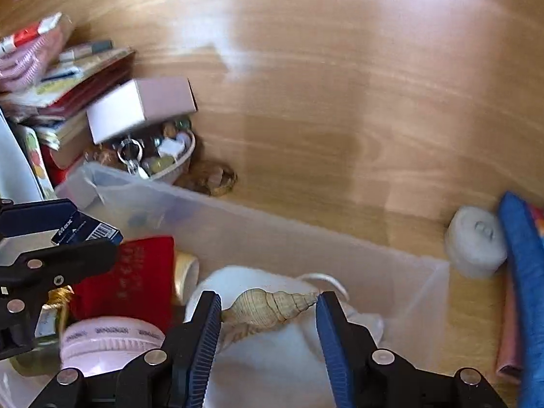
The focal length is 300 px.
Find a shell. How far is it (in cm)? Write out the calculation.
Position in the image: (271, 305)
Opposite edges: (268, 327), (270, 292)
Apparent span = √((270 − 268)² + (327 − 292)²) = 35 px
Physical span ≈ 1.5 cm
Distance = focal length × physical span ÷ apparent span = 300 × 1.5 ÷ 35 = 12.9 cm
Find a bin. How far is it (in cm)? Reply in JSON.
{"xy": [368, 254], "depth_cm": 14.7}
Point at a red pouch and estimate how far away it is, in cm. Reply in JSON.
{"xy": [130, 279], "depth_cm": 16.7}
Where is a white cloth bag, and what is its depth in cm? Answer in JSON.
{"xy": [271, 371], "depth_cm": 11.0}
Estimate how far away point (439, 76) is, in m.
0.178
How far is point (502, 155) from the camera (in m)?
0.193
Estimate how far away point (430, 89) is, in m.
0.188
